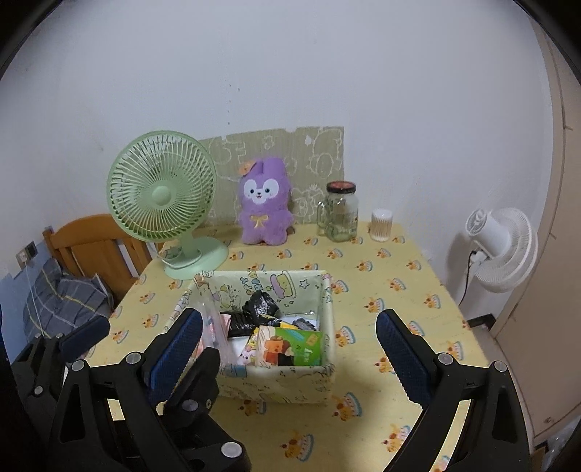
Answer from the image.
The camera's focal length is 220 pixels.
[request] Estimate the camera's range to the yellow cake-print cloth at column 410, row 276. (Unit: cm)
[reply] around 41.3 centimeters
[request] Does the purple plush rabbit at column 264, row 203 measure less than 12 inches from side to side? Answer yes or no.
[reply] yes
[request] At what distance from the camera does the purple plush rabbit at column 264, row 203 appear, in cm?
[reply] around 52.8 centimeters
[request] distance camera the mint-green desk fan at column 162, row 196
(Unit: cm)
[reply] around 32.8 centimeters
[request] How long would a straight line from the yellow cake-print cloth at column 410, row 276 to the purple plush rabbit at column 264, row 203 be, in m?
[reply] around 0.370 meters
